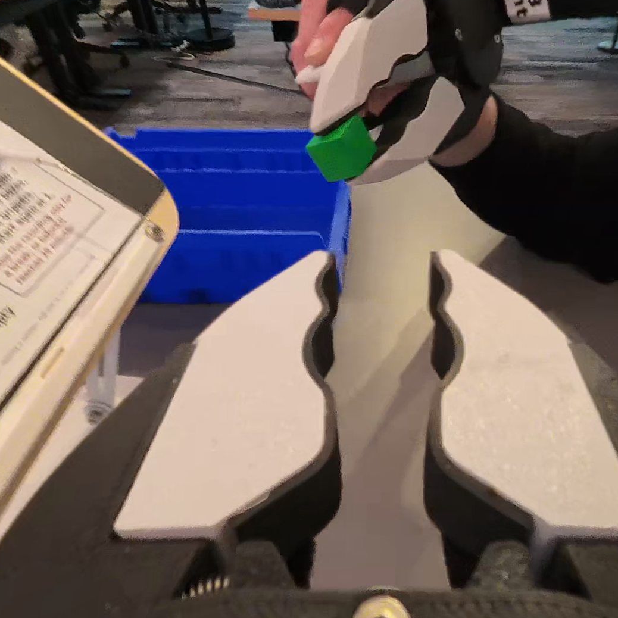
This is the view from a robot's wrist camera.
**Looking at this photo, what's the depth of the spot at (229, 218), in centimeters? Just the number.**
63.8

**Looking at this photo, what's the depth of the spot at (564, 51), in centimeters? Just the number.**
338.5

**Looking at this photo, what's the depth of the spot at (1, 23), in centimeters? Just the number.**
216.9

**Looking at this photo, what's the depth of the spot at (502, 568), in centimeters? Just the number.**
5.5

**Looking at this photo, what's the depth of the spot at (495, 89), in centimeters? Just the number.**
291.1

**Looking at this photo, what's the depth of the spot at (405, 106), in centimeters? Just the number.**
24.0

